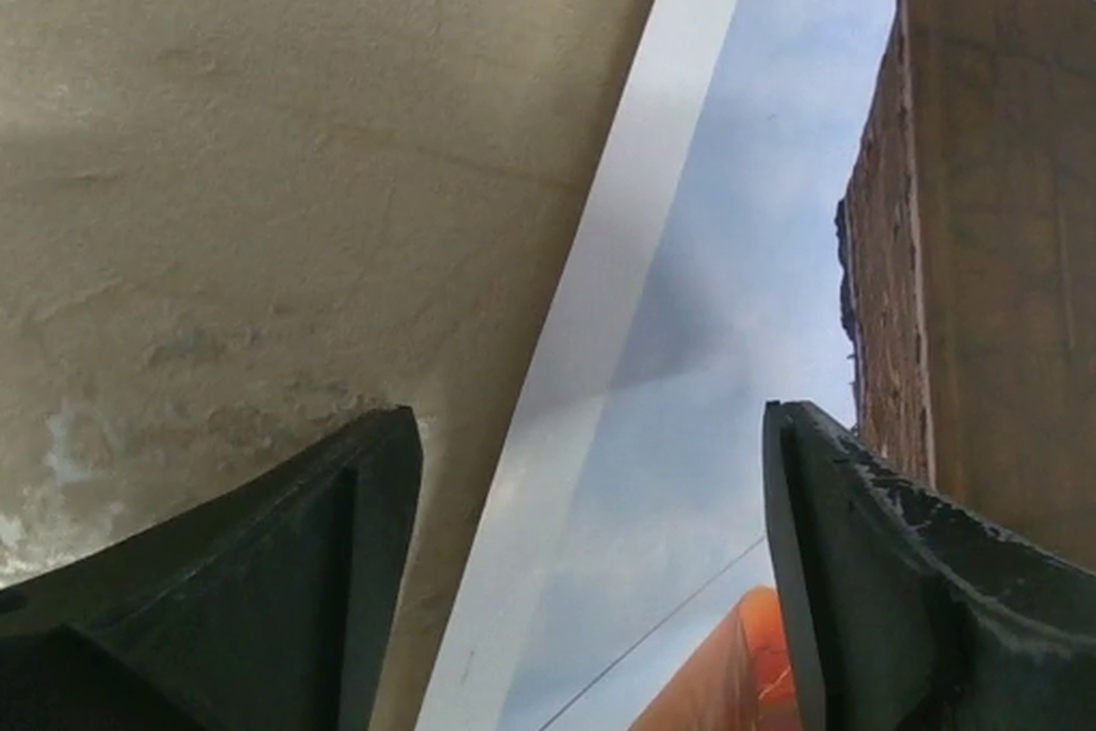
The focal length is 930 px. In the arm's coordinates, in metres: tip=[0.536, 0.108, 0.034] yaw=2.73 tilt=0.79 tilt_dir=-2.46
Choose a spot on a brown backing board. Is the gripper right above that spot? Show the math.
Brown backing board: at (983, 211)
Going straight down, the gripper lands at: (568, 407)
Offset right in the image ~ 0.092 m
Offset up in the image ~ 0.030 m
Image right, in the arm's axes = (cos(yaw), sin(yaw)) = (cos(2.73), sin(2.73)) = (-0.916, 0.400)
Image up, in the arm's axes = (-sin(yaw), cos(yaw)) = (-0.400, -0.916)
Move = offset right * image right + offset up * image up = 0.092 * (-0.916, 0.400) + 0.030 * (-0.400, -0.916) = (-0.096, 0.009) m
Target = tip + move = (0.536, 0.108) + (-0.096, 0.009) = (0.440, 0.117) m
Distance to move = sqrt((-0.096)**2 + 0.009**2) = 0.096 m
Lined up (within 0.02 m)? 0.096 >= 0.02, so no
